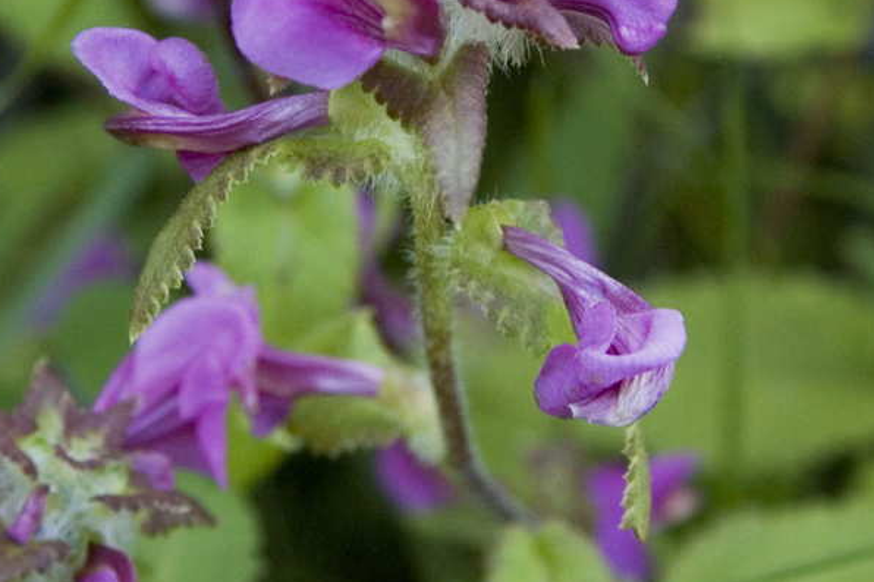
distance camera the green stem located at (x=449, y=361)
A: 137.7 cm
B: 22.3 cm
C: 40.9 cm
D: 75.1 cm
B
Is the flower cluster located at (x=71, y=471) more than 40 cm from where the picture was taken?
A: No
B: Yes
A
what is distance of the small purple floret located at (x=219, y=376) to the camera
A: 22.4 cm
B: 11.3 cm
A
quick q: the surface at (x=305, y=6) under 9 cm from the cam?
A: No
B: Yes
A
what is distance between the small purple floret located at (x=219, y=376) and the flower cluster located at (x=71, y=471)
A: 6.0 cm
B: 1.5 cm
C: 3.0 cm
B
